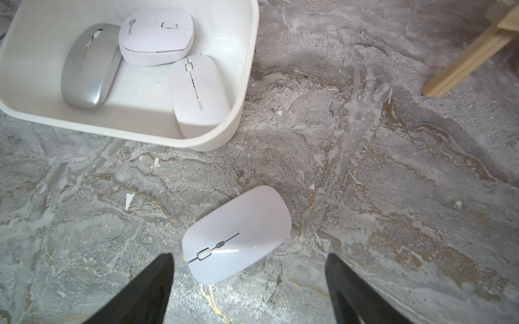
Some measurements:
> Do you know how far the fingertips are from the white mouse seen at (x=238, y=233)? Report lengths in inches. Digits only.
3.1
